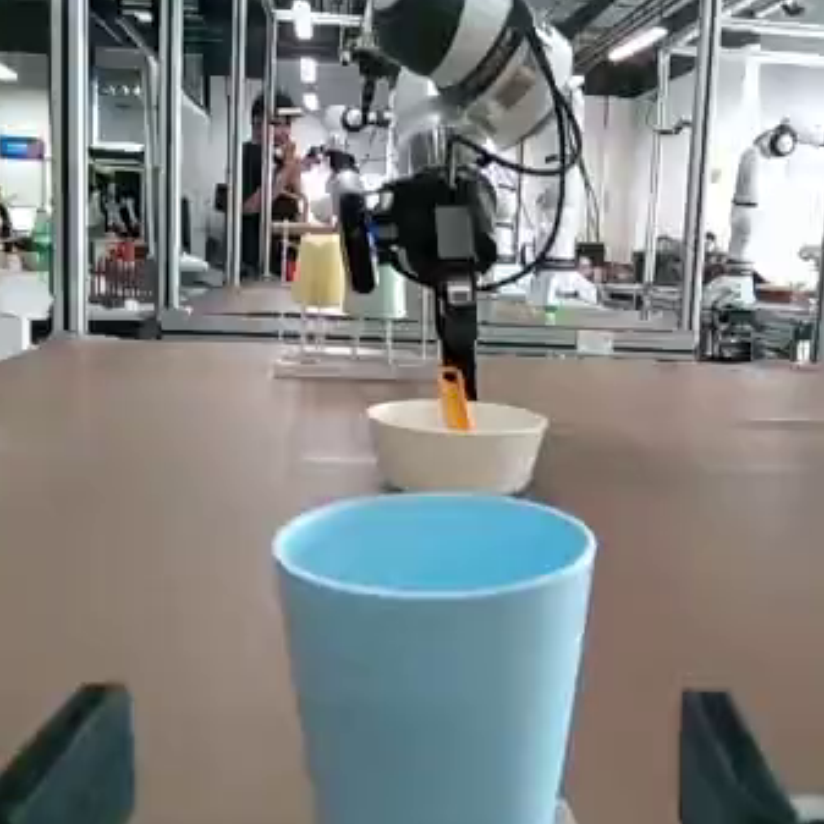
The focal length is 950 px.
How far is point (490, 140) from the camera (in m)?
0.861
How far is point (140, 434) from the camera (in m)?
0.742
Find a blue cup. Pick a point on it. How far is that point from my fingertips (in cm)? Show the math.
Where the fingertips would meet: at (411, 700), depth ≈ 15.6 cm
Blue cup: at (434, 605), depth ≈ 19.2 cm
Ahead = object depth − fingertip depth = 19.2 − 15.6 = 3.6 cm
Right of the fingertips ≈ 0.3 cm
Down from the fingertips ≈ -0.8 cm
Distance = √(ahead² + right² + down²) = √(3.6² + 0.3² + (-0.8)²) = 3.7 cm
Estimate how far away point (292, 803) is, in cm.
26.5
